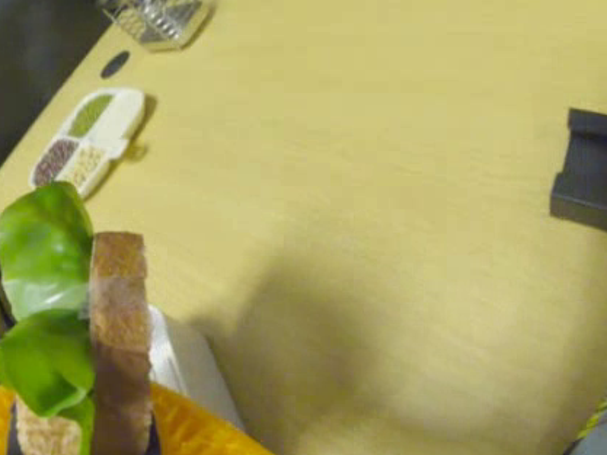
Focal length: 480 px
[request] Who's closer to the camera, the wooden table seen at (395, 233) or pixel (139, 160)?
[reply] the wooden table seen at (395, 233)
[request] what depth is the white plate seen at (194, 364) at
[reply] roughly 23.2 centimetres
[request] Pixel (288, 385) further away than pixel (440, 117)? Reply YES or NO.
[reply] NO
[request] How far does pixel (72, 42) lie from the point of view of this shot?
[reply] roughly 64.1 centimetres
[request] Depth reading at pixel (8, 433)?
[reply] roughly 8.6 centimetres
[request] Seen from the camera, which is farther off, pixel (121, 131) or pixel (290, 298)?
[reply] pixel (121, 131)
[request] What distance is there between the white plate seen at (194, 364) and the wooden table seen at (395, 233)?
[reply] roughly 12.9 centimetres
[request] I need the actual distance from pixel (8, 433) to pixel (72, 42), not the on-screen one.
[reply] roughly 74.2 centimetres
